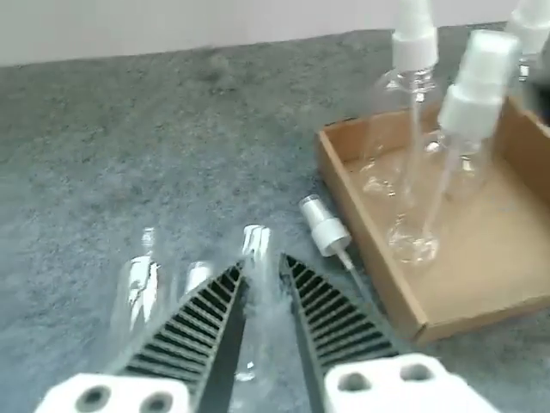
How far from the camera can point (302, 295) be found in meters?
0.111

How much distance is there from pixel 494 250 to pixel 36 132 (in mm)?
385

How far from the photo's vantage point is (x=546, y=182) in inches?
10.91

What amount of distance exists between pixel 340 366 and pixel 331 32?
0.415 m

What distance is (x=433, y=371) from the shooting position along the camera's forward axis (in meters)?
0.076

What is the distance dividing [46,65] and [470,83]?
16.49 inches

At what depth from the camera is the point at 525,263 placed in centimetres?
25.7

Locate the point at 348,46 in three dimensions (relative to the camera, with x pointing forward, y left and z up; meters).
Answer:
(0.412, -0.078, 0.168)

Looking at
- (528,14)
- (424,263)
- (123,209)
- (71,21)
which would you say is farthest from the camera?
(71,21)

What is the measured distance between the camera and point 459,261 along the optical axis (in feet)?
0.851

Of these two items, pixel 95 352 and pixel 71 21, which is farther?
pixel 71 21

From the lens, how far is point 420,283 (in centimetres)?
25.1

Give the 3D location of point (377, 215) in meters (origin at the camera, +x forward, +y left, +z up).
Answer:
(0.283, -0.075, -0.007)

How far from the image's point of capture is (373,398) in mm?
71

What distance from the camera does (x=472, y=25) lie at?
43.2 cm

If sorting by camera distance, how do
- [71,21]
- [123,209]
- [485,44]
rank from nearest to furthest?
1. [485,44]
2. [123,209]
3. [71,21]

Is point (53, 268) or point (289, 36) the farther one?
point (289, 36)

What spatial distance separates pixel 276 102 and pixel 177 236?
162 mm

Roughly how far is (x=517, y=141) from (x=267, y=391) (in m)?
0.253

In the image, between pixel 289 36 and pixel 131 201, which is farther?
pixel 289 36

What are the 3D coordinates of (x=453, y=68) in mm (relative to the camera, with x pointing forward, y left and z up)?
(383, -176, 135)

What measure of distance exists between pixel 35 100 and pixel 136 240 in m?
0.209

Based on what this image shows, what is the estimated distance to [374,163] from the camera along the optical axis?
31.1 centimetres
